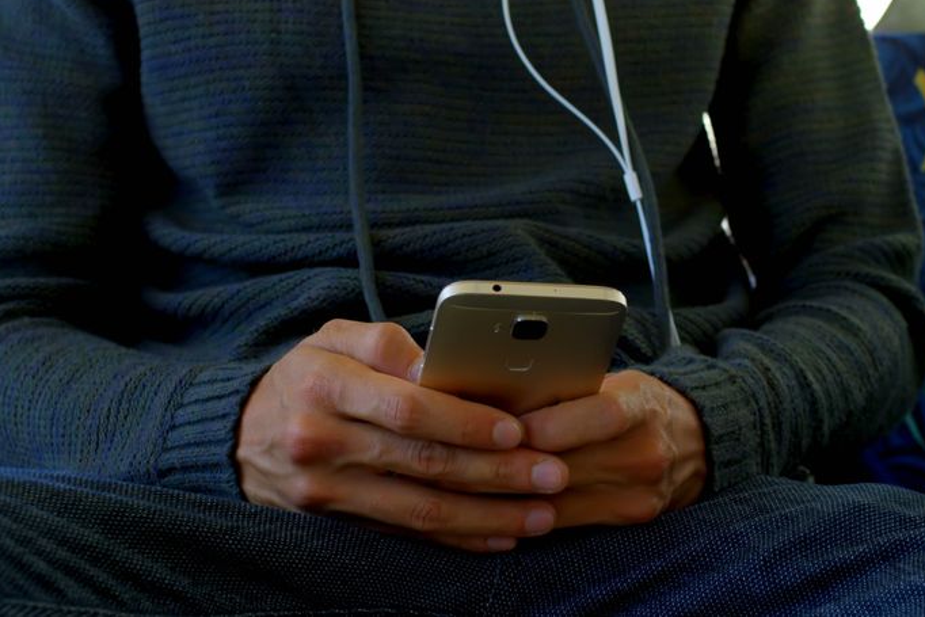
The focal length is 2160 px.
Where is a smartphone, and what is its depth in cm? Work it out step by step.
Location: (522, 342)
Opposite edges: (426, 353), (621, 328)
Apparent span = sqrt((621 - 426)^2 + (353 - 328)^2) = 197 px
Real span ≈ 7.6 cm
Distance = focal length * real span / apparent span = 2160 * 7.6 / 197 = 83.3 cm
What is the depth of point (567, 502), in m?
0.886
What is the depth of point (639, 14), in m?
1.093
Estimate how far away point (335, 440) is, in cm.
86.5
